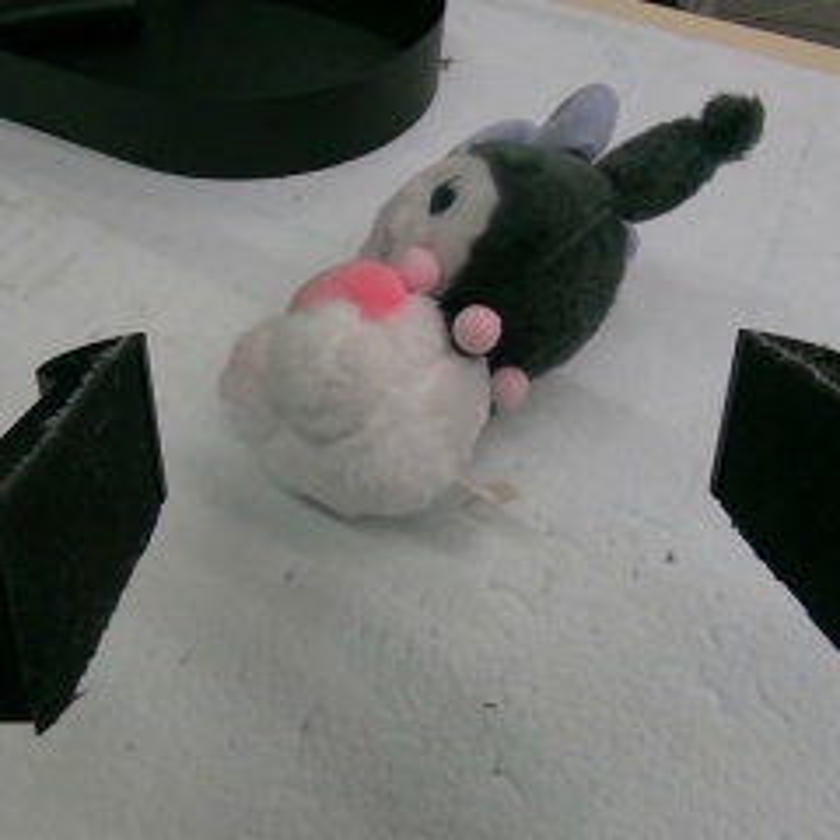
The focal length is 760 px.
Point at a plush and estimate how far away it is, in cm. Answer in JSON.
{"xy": [411, 341], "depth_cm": 15.3}
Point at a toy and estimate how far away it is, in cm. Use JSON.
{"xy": [519, 211], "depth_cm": 16.1}
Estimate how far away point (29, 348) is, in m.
0.21
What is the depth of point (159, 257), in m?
0.24
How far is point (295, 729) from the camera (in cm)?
14.9
